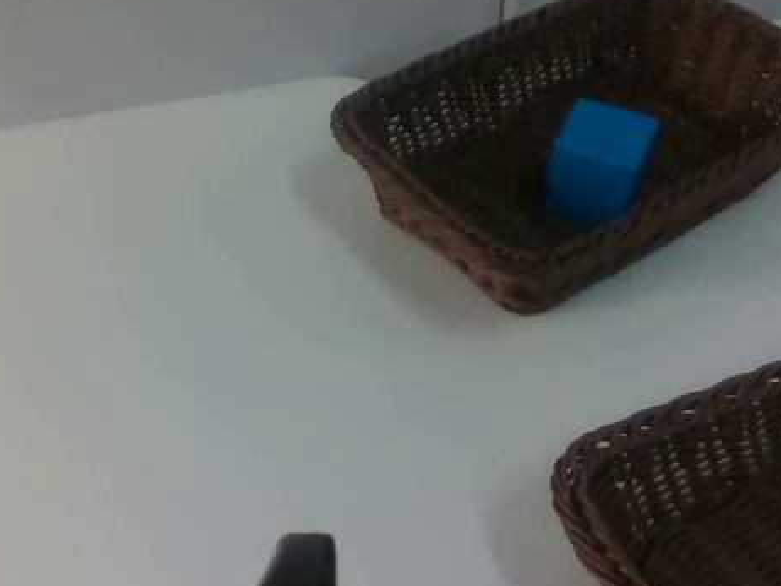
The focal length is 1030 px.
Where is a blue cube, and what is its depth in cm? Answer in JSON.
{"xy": [606, 141], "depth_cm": 59.9}
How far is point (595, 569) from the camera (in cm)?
42.4
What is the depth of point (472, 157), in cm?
67.9
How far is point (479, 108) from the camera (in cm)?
68.3
